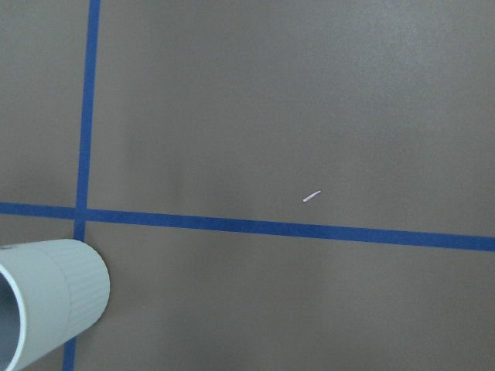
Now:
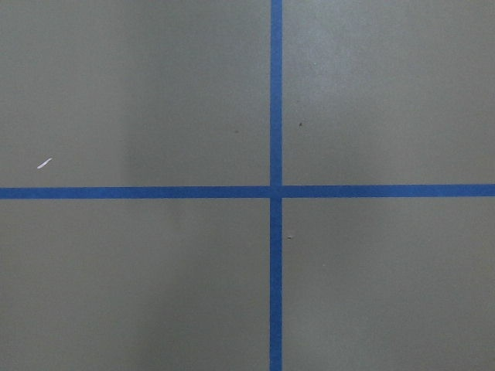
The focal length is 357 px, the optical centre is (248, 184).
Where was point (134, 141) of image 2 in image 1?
[424, 177]
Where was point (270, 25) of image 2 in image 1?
out of view
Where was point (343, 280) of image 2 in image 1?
out of view
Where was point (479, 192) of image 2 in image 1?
out of view
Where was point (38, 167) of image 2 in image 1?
[304, 199]
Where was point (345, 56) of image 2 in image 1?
out of view
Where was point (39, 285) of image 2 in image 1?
[300, 337]
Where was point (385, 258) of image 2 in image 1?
out of view
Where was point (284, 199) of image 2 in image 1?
out of view
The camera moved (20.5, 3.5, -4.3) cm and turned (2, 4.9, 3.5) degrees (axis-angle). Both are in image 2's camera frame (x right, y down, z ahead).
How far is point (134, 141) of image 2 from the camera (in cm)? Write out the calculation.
Same point in image 1: (424, 177)
Lens distortion: small
Corrected for the turn = (424, 177) rotated by (-2, -4.9, -3.5) degrees = (387, 180)
Shift in x = 387 - 134 = 253 px
Pixels from centre = 387 - 248 = 139 px
Depth = (focal length * move right - pixels from centre * move ahead) / shift = (357 * 20.5 - 139 * (-4.3)) / 253 = (7318.5 - (-597.7)) / 253 = 7916.2 / 253 = 31.3 cm
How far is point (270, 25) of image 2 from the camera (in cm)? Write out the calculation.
Same point in image 1: out of view, so can't triangulate
Depth ≈ 31.2 cm
